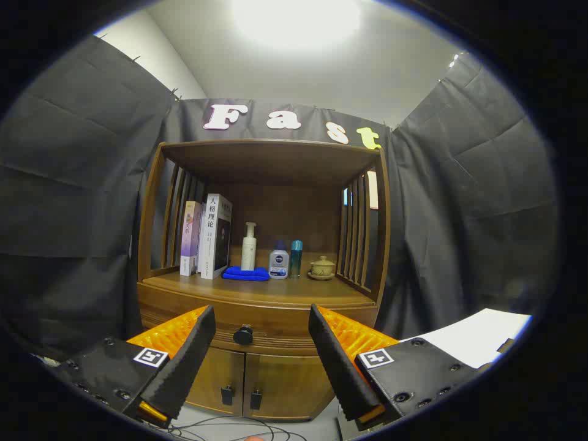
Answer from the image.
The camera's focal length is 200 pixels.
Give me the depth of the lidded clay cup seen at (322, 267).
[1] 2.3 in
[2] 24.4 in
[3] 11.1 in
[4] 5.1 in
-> [2] 24.4 in
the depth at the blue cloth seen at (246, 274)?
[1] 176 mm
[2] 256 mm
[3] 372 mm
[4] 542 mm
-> [4] 542 mm
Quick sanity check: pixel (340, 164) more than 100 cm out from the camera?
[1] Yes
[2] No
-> [2] No
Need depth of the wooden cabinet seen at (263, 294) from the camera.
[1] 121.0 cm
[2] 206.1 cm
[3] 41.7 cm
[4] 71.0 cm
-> [3] 41.7 cm
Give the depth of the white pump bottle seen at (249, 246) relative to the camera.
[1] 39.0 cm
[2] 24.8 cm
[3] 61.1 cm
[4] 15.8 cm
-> [3] 61.1 cm
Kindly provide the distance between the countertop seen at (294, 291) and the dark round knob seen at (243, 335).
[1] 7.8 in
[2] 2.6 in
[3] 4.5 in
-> [1] 7.8 in
